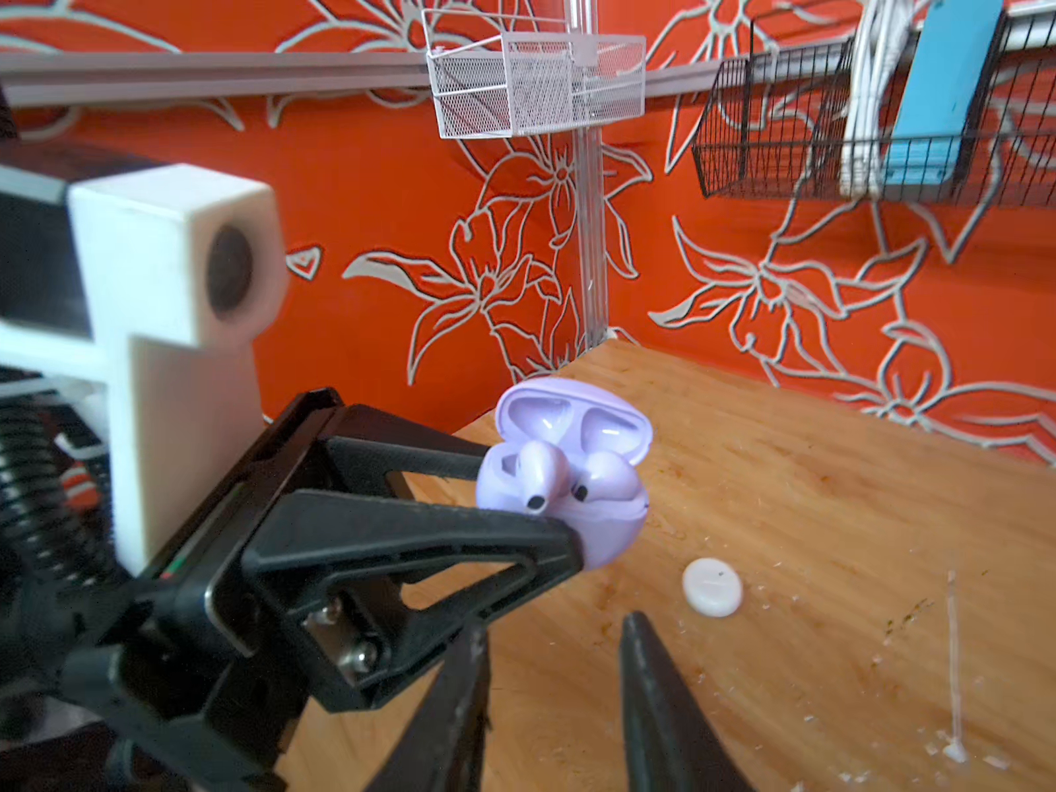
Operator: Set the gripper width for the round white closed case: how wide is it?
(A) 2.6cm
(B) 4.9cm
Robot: (B)
